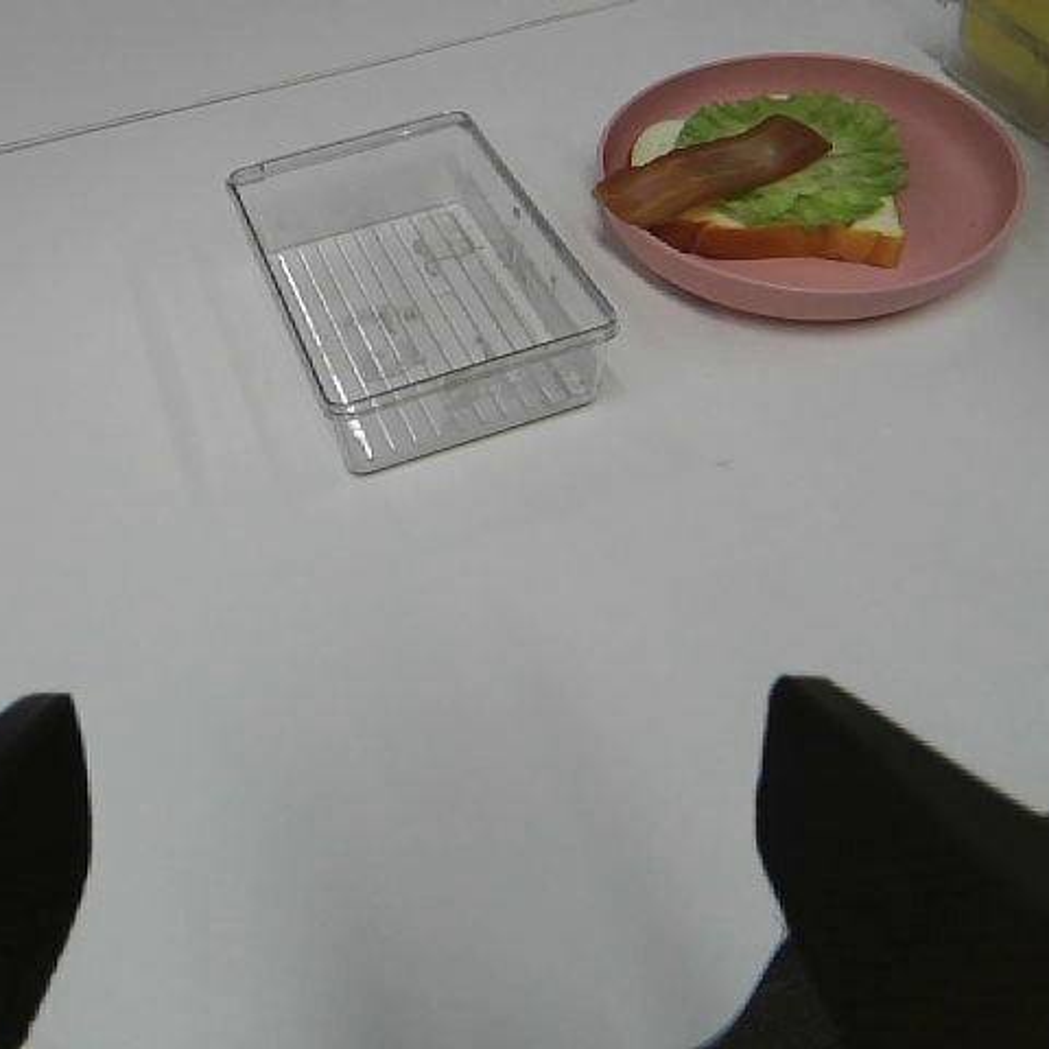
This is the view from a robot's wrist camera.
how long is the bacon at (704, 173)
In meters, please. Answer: 0.115
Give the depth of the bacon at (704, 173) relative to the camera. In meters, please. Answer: 0.535
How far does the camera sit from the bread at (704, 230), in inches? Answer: 21.3
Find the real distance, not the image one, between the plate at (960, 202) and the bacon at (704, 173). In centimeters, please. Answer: 13.7
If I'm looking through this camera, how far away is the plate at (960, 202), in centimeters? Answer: 55.5
